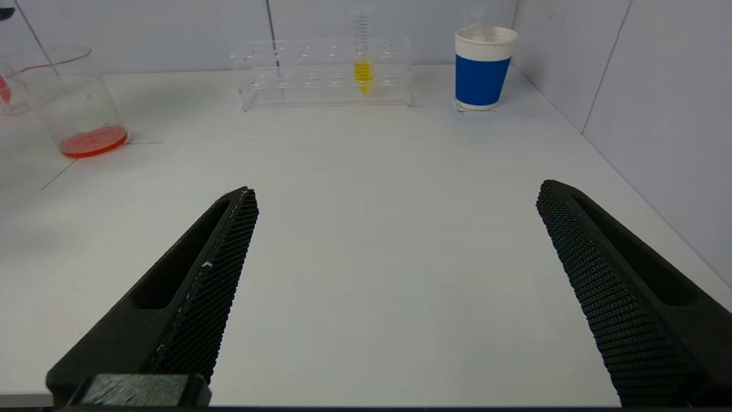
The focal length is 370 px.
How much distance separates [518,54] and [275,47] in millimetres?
411

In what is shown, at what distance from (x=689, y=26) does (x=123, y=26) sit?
75.1 centimetres

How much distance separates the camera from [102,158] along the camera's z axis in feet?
1.40

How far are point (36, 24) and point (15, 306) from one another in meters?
0.59

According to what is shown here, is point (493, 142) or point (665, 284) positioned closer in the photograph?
point (665, 284)

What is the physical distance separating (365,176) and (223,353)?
0.21 m

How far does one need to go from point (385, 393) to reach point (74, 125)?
43.4 cm

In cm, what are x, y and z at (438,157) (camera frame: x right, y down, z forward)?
(7.7, -5.9, 41.1)

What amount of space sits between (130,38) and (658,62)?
741mm

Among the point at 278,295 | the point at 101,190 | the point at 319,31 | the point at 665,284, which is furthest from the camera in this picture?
the point at 319,31

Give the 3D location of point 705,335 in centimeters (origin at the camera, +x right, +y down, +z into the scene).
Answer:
(6.2, 2.3, 6.8)

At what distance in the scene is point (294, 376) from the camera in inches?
8.66

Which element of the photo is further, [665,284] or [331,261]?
[331,261]

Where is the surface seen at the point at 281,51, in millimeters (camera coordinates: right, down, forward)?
(-150, -272, 632)

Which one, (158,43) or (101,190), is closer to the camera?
(101,190)

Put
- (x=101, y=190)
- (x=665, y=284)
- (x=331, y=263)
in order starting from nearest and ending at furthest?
(x=665, y=284) → (x=331, y=263) → (x=101, y=190)

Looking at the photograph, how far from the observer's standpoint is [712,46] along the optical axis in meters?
0.27

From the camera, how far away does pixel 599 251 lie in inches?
3.56

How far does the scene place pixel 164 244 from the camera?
1.023 feet

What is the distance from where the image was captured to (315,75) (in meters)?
0.51

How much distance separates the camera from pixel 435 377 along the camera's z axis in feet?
0.71

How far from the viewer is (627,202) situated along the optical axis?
1.118 ft

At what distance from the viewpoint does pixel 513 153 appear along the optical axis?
0.41 m
